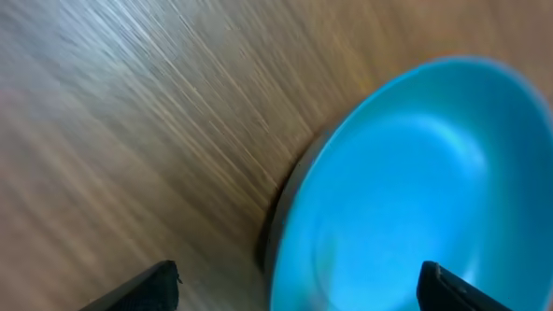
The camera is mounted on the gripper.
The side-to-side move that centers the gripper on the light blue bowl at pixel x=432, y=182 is 8.7 centimetres to the right.
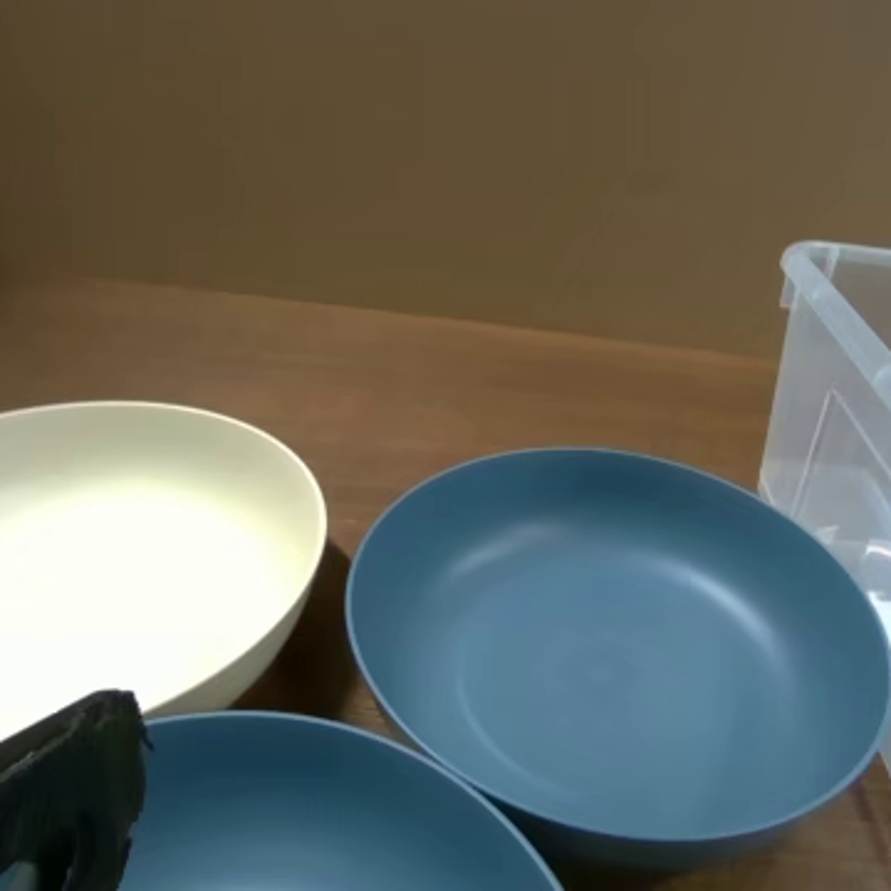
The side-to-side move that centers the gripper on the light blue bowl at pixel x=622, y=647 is 3.7 centimetres to the right.
